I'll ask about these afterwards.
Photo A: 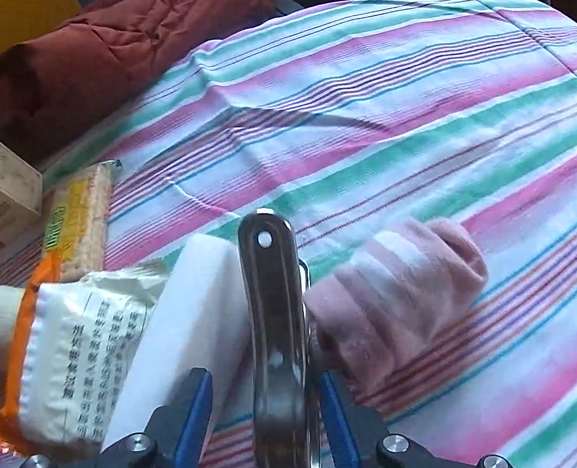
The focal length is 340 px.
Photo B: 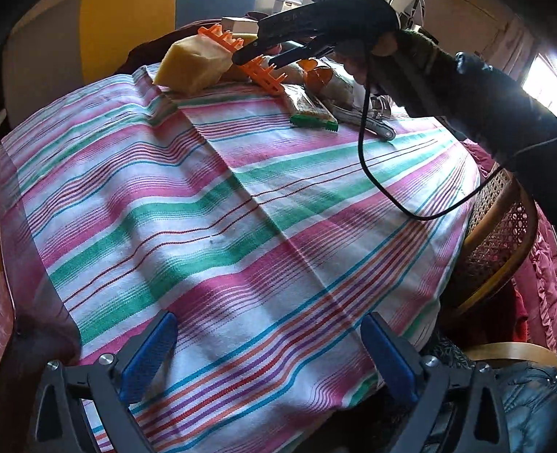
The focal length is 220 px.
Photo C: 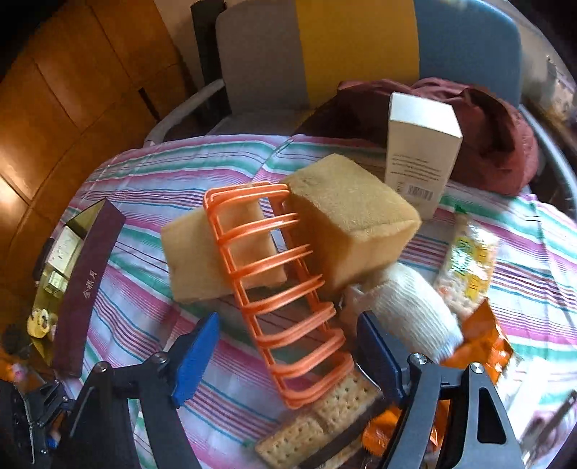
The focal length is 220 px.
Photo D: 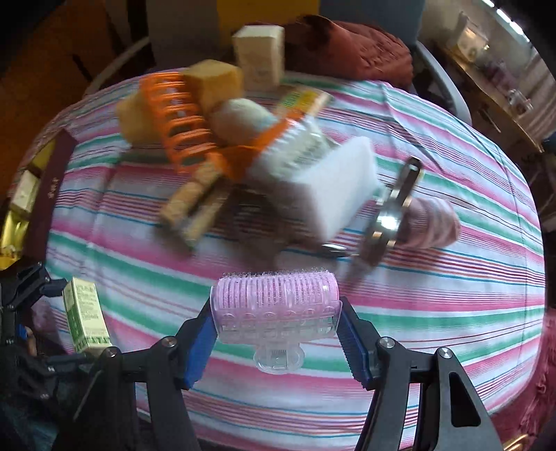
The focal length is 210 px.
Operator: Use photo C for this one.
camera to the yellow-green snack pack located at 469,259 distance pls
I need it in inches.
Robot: 5.1
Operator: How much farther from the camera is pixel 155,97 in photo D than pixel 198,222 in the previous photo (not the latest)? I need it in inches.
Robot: 2.4
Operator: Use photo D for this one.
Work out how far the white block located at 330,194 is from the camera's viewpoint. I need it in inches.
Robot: 8.0
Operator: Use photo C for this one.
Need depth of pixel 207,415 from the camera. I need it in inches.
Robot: 5.2
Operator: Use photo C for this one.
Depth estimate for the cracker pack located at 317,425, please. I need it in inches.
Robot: 4.1
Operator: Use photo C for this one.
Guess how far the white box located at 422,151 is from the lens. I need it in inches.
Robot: 4.6
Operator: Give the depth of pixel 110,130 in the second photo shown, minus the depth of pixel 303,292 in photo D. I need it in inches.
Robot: 2.5
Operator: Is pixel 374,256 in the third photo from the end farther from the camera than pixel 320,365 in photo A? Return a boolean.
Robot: true
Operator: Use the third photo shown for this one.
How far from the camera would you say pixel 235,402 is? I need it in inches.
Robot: 5.3
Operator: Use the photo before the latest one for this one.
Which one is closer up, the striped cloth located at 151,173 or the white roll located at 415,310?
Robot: white roll
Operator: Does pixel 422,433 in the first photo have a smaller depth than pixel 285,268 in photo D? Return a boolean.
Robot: true
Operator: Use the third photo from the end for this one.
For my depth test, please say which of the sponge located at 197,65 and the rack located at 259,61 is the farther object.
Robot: rack
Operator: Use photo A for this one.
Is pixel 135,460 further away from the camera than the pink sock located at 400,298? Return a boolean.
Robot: false
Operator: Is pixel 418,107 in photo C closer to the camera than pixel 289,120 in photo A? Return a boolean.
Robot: true
